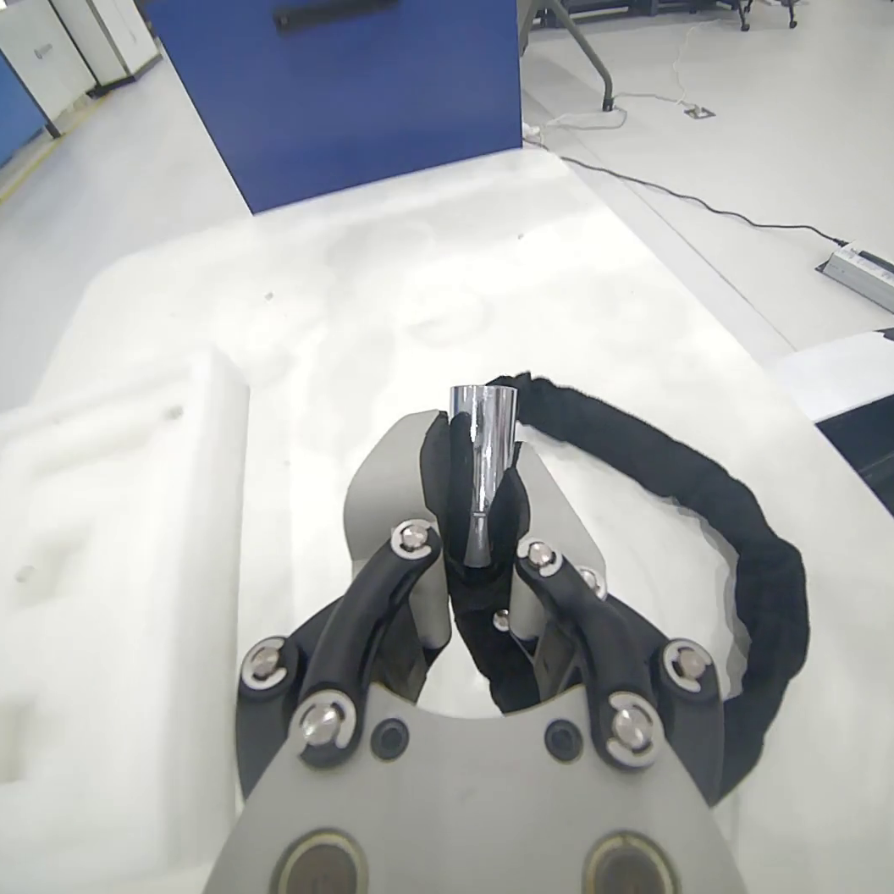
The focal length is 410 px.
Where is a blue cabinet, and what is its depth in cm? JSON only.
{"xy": [346, 85], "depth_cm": 46.2}
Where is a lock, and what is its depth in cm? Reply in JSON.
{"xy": [483, 457], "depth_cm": 11.5}
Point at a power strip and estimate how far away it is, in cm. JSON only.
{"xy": [875, 270], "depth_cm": 109.1}
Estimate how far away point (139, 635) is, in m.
0.183
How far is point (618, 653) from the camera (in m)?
0.070
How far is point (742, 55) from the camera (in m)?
2.361
